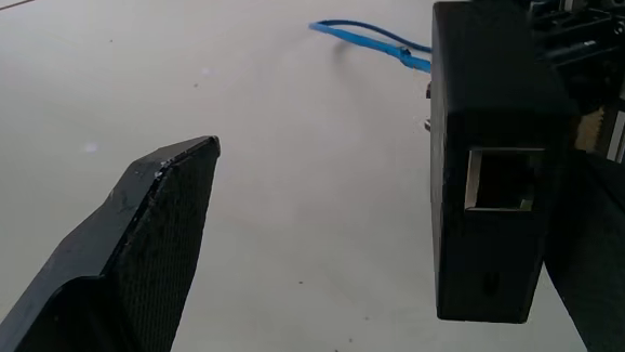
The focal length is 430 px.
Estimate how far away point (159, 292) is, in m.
0.069
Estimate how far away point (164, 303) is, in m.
0.071
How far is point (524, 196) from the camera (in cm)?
7.3
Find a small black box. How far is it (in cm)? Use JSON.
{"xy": [503, 121], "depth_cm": 6.8}
